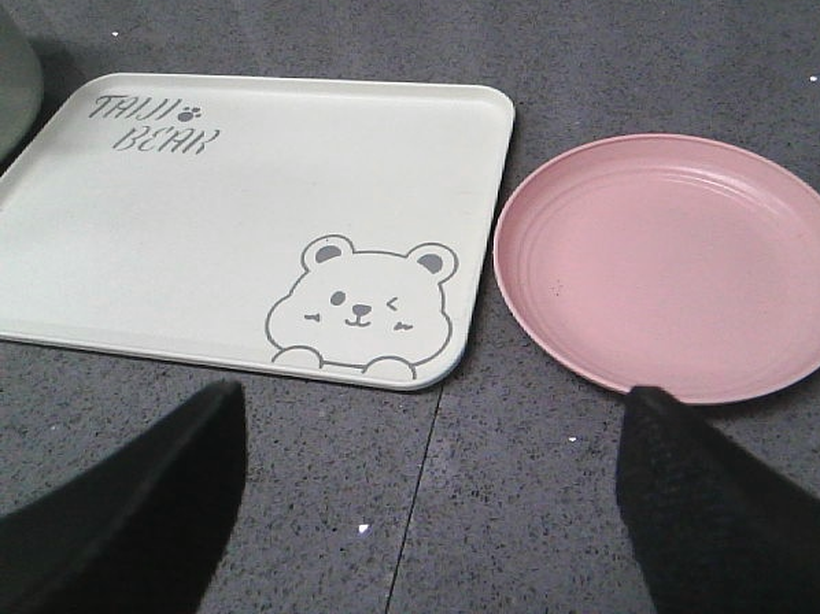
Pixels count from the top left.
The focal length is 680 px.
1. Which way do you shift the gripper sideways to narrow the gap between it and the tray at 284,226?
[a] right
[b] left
[b]
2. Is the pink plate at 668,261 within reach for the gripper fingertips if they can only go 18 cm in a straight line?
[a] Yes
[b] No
[b]
